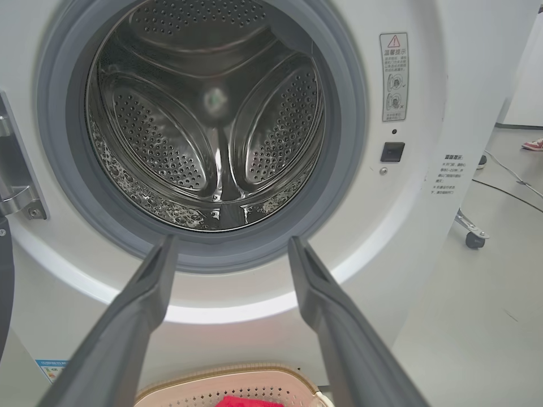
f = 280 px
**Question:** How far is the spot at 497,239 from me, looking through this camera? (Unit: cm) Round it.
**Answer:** 112 cm

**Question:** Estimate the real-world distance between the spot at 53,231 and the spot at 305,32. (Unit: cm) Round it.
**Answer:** 34 cm

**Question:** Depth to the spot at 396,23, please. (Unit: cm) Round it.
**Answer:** 23 cm

